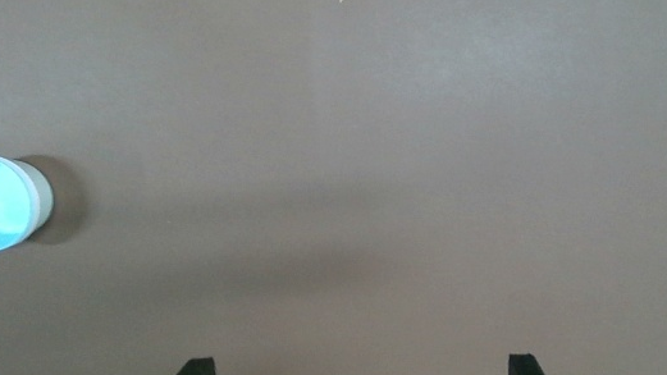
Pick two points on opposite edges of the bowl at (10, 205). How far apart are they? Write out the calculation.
Real size ~ 10.4 cm
Opposite edges: (18, 160), (18, 243)
Apparent size = 243 - 160 = 83 px
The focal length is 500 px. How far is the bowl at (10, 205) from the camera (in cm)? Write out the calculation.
Depth = focal length * real size / apparent size = 500 * 10.4 / 83 = 62.7 cm
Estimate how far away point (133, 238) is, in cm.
67.5
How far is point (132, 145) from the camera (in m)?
0.656
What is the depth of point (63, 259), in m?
0.682
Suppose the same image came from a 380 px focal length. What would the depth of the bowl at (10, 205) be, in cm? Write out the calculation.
Depth = focal length * real size / apparent size = 380 * 10.4 / 83 = 47.6 cm
